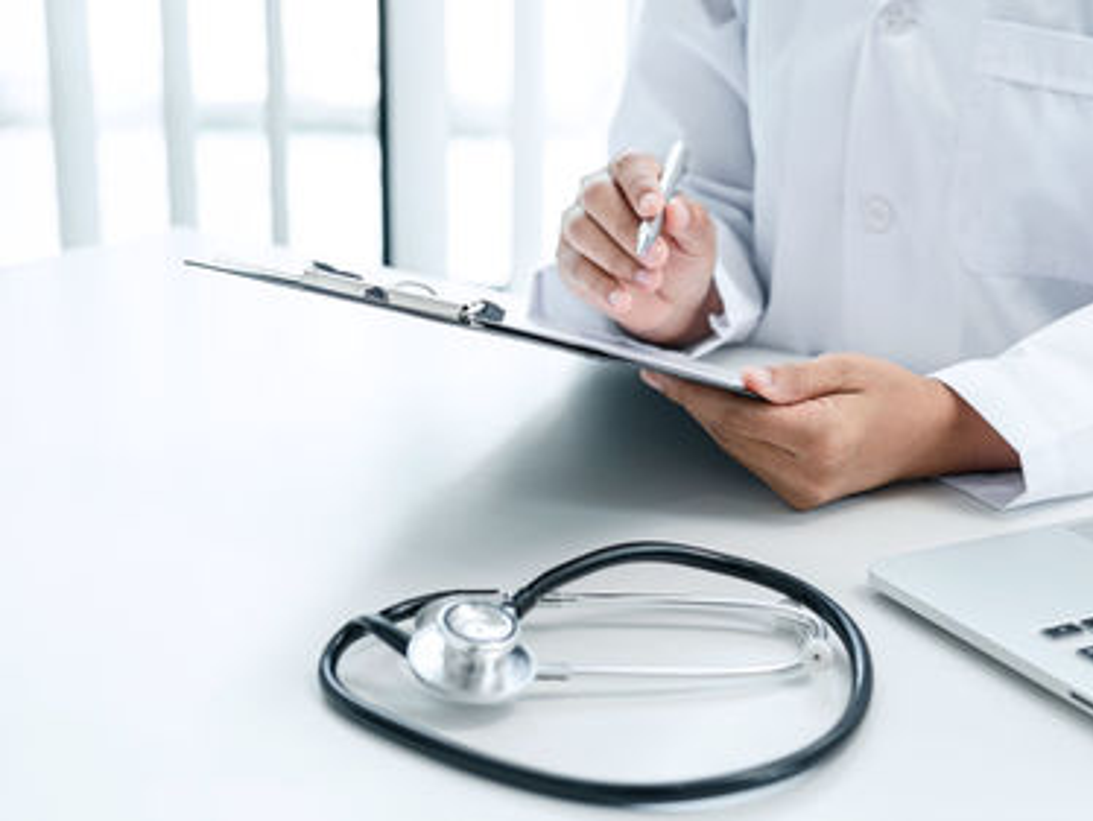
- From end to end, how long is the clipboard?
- My estimate is 27.6 centimetres.
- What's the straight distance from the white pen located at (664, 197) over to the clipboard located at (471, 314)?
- roughly 30.0 centimetres
